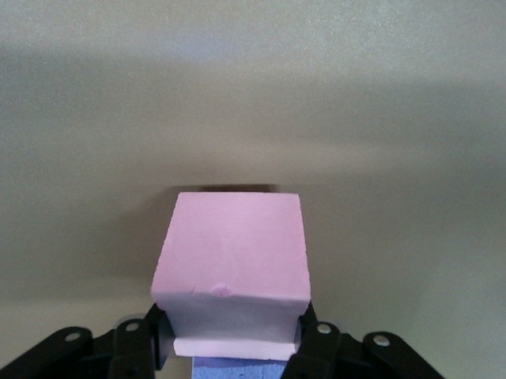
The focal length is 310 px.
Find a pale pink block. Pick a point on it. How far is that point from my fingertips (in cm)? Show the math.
Where the fingertips would meet: at (236, 308), depth: about 16.4 cm
Pale pink block: at (231, 286), depth: about 11.8 cm
Ahead = object depth - fingertip depth = 11.8 - 16.4 = -4.6 cm
Right of the fingertips: about 0.1 cm
Down from the fingertips: about -2.6 cm
Total distance = sqrt(ahead^2 + right^2 + down^2) = sqrt((-4.6)^2 + 0.1^2 + (-2.6)^2) = 5.3 cm
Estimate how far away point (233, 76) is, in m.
0.15
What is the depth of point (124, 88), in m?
0.15
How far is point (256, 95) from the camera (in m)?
0.16
